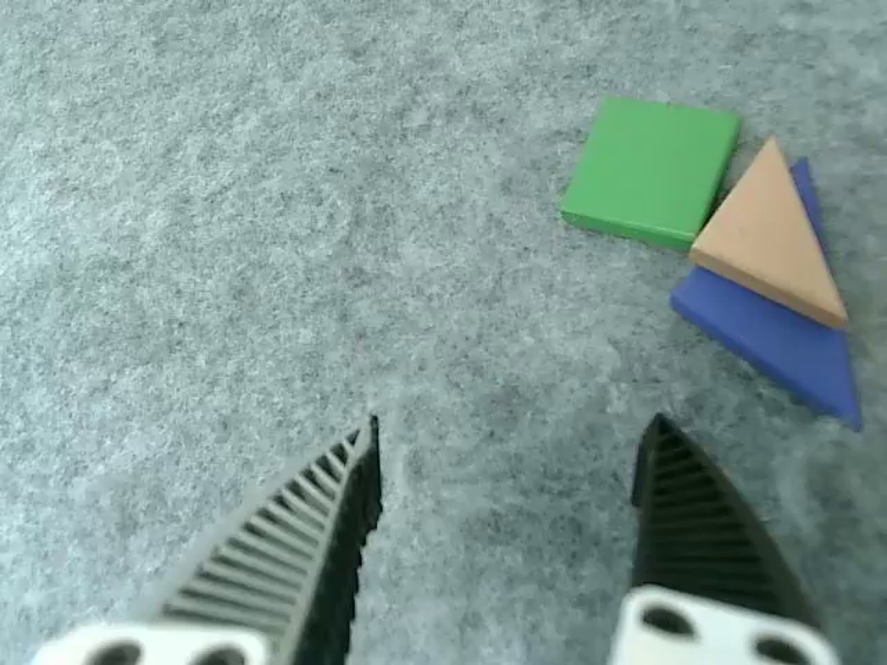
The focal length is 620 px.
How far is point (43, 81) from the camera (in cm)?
26.6
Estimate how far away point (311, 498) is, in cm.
10.0
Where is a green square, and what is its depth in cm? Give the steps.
Location: (647, 173)
Edges: (583, 154), (718, 184)
Size in pixels = sqrt((718 - 583)**2 + (184 - 154)**2) = 138 px
Real size ~ 3.5 cm
Distance from the camera = focal length * real size / size in pixels = 620 * 3.5 / 138 = 15.7 cm
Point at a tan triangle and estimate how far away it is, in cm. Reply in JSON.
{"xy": [758, 243], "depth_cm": 14.2}
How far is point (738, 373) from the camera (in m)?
0.146
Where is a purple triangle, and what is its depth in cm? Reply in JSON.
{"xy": [798, 352], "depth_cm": 13.9}
